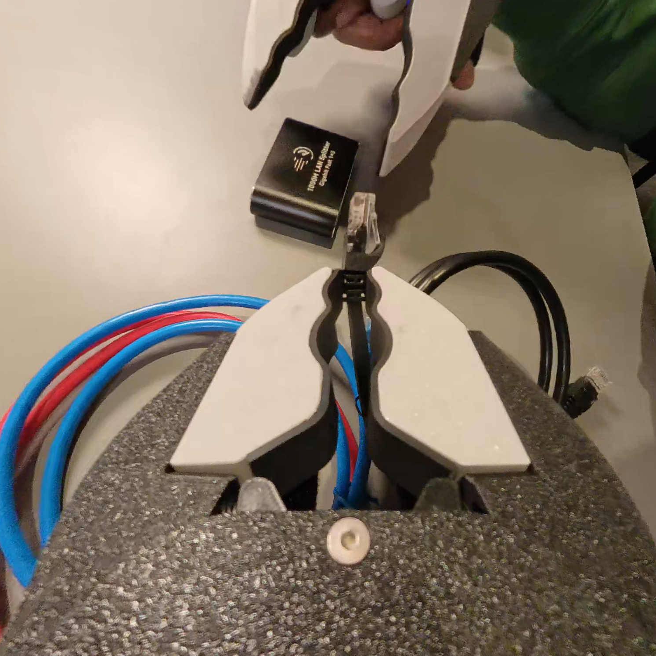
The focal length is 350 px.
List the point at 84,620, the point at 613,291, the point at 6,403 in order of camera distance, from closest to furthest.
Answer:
the point at 84,620
the point at 6,403
the point at 613,291

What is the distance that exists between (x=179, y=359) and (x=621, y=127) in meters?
0.370

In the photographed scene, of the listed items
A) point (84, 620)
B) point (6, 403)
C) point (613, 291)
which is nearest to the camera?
point (84, 620)

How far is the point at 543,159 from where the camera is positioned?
27.6cm

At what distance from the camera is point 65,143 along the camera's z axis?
213 mm

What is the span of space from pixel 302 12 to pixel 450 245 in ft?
0.498

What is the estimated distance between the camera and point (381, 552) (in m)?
0.051

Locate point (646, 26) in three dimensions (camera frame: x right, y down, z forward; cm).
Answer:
(21.3, -20.2, 20.5)

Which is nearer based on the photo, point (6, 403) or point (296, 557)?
point (296, 557)

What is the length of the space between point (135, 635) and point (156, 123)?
0.265 metres

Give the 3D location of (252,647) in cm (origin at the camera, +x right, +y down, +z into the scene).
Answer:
(-0.8, 3.6, 4.4)

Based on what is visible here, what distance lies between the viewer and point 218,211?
0.698 ft

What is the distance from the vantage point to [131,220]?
20.2 centimetres

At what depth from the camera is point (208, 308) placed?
0.630ft

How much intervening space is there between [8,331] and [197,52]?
0.231m

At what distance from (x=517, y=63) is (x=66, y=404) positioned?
379 millimetres

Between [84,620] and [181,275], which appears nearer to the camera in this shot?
[84,620]

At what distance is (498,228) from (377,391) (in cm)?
21.6

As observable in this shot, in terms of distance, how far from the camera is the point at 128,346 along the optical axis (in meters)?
0.166

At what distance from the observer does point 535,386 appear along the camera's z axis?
0.077 metres

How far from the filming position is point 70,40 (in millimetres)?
242

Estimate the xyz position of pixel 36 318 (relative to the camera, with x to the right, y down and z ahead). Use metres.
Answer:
(-0.136, -0.006, 0.177)
